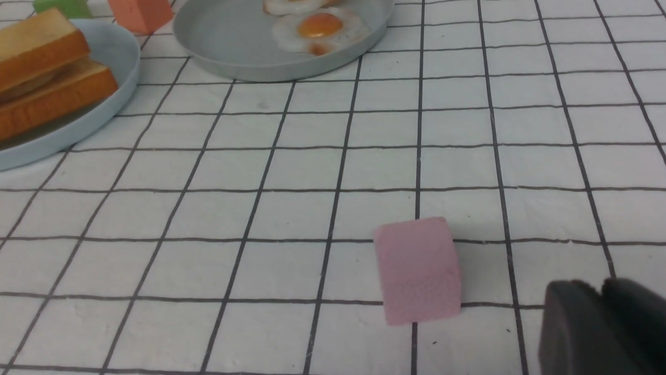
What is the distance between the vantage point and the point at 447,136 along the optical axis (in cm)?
36.5

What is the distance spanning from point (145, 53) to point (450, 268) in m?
0.362

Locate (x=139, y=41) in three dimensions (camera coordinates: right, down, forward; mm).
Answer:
(-170, -129, 513)

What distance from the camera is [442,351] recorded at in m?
0.254

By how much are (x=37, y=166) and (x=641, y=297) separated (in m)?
0.396

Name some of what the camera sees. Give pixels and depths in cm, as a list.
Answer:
- pink block [421,270]: 24.5 cm

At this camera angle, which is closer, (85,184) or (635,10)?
(85,184)

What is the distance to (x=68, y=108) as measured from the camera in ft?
1.322

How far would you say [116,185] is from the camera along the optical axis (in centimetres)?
37.1

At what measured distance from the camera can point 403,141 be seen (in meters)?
0.366

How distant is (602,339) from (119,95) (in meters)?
0.394

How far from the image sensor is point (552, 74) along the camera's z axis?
400mm

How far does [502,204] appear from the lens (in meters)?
0.314

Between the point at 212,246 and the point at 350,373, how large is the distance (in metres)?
0.113

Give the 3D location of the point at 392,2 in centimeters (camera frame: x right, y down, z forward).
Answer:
(5.0, -15.6, 47.4)

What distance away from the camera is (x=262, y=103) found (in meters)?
0.420

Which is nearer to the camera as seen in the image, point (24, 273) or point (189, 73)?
point (24, 273)

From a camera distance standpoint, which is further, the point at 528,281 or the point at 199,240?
the point at 199,240
